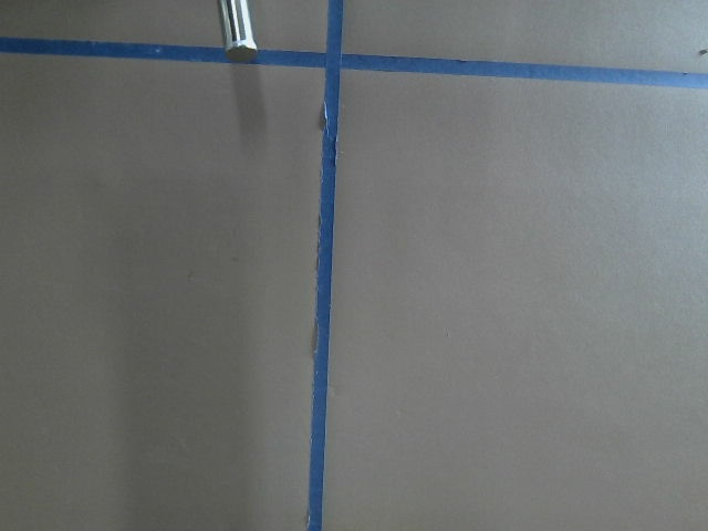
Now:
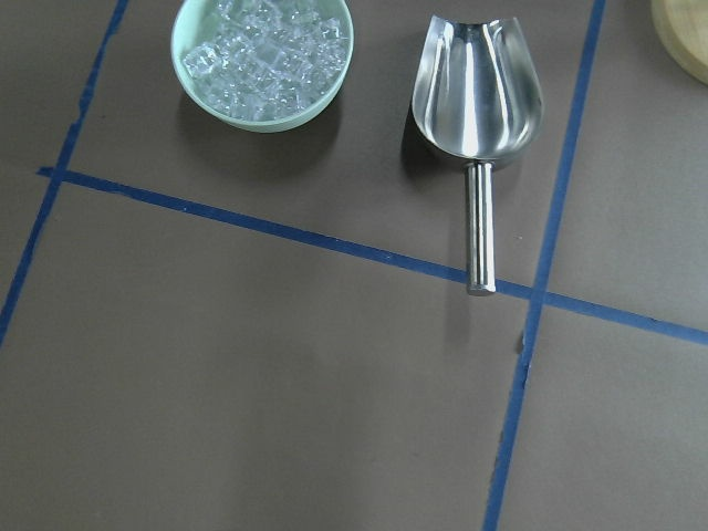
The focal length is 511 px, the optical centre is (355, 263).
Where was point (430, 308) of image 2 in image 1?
[218, 99]
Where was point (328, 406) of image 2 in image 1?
[129, 230]
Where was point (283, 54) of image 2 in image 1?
out of view
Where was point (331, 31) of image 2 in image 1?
out of view
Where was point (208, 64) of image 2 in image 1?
out of view
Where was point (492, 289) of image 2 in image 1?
[252, 45]
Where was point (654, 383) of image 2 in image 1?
[469, 130]
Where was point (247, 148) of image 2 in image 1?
out of view
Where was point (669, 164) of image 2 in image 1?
out of view
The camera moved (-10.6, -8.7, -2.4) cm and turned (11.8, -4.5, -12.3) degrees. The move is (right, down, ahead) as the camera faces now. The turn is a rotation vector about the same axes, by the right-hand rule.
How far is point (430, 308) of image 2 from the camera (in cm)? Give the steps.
Same point in image 1: (218, 99)
Lens distortion: small
With the camera's turn undone = (218, 99) rotated by (-11.8, 4.5, 12.3) degrees = (290, 191)
Parallax in x = 290 - 430 = -140 px
Pixels from centre = 290 - 355 = -65 px
Depth = (focal length * move right - pixels from centre * move ahead) / parallax = (511 * (-10.6) - (-65) * (-2.4)) / (-140) = (-5416.6 - 156) / (-140) = -5572.6 / (-140) = 39.8 cm
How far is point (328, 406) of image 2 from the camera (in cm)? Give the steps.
Same point in image 1: (129, 230)
Lens distortion: small
With the camera's turn undone = (129, 230) rotated by (-11.8, 4.5, 12.3) degrees = (176, 292)
Parallax in x = 176 - 328 = -152 px
Pixels from centre = 176 - 355 = -179 px
Depth = (focal length * move right - pixels from centre * move ahead) / parallax = (511 * (-10.6) - (-179) * (-2.4)) / (-152) = (-5416.6 - 429.6) / (-152) = -5846.2 / (-152) = 38.5 cm
